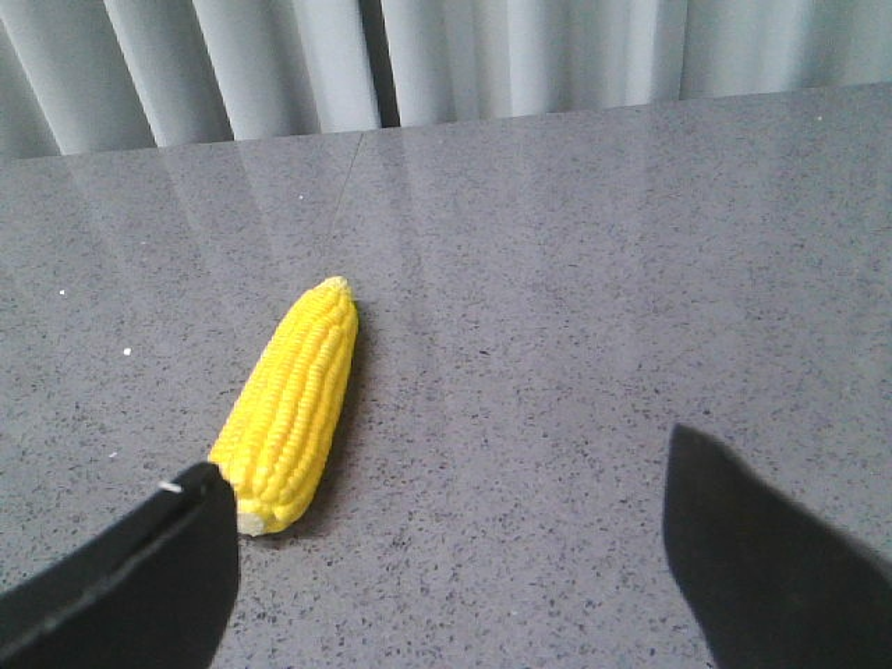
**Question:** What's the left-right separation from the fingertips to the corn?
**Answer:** 8.0 cm to the left

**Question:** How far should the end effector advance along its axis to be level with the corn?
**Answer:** 16.6 cm

